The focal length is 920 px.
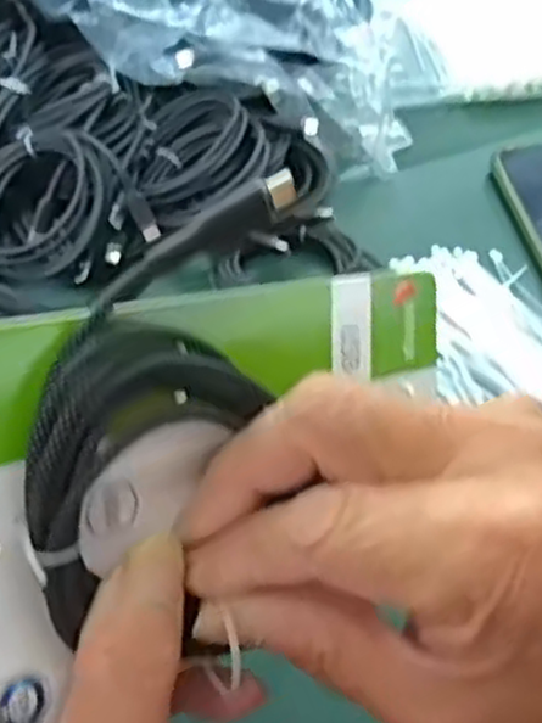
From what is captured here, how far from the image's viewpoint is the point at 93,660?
0.208m

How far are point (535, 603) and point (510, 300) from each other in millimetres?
356

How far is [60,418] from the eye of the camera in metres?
0.204

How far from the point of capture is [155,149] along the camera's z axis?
56.8 cm

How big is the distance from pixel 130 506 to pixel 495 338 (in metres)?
0.320

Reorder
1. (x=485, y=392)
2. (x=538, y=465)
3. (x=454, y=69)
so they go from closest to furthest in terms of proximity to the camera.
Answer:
(x=538, y=465)
(x=485, y=392)
(x=454, y=69)

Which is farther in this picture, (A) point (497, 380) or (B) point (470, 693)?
(A) point (497, 380)

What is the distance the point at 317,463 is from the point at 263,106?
15.51 inches

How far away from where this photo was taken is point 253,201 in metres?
0.218

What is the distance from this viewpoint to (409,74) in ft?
2.180

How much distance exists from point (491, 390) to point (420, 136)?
229mm

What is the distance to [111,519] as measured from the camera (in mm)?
228

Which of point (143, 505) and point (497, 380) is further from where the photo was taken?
point (497, 380)

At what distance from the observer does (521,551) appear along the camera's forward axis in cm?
18.7

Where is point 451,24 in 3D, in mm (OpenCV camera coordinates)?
(136, -253, 696)

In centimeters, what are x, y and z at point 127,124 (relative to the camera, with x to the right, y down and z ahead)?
(-8.7, -14.4, 56.5)

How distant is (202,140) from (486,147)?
0.201 m

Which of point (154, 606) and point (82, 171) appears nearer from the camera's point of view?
point (154, 606)

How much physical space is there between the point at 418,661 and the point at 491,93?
53.1 cm

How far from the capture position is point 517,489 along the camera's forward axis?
194 millimetres

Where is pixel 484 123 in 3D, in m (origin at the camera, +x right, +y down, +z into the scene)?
(0.151, -0.168, 0.652)

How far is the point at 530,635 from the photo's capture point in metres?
0.191

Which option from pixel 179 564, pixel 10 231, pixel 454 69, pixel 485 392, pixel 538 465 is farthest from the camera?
pixel 454 69
